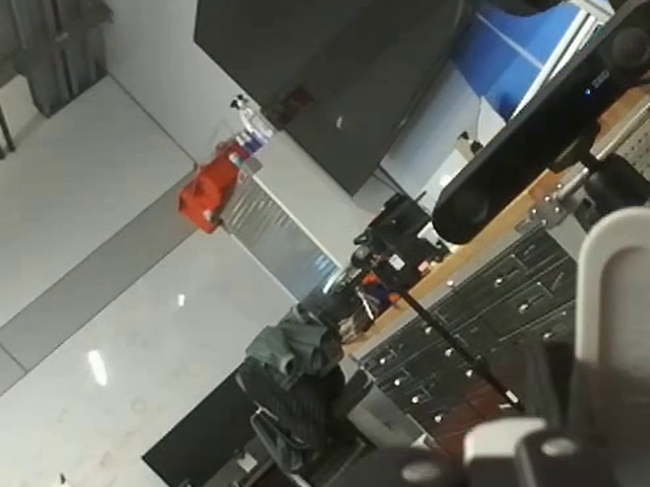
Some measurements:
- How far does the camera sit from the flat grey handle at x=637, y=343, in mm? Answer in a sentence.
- From the lens, the flat grey handle at x=637, y=343 is about 149 millimeters away.
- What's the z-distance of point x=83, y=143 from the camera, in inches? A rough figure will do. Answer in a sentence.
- In camera coordinates, point x=83, y=143 has a depth of 224 inches.
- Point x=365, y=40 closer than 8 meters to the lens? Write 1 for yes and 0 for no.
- 1
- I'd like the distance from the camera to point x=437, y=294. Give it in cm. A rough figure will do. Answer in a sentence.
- Point x=437, y=294 lies at roughly 271 centimeters from the camera.
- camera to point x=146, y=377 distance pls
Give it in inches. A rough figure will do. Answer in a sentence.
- In camera coordinates, point x=146, y=377 has a depth of 208 inches.
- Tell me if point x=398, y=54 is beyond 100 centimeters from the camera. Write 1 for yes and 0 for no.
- 1
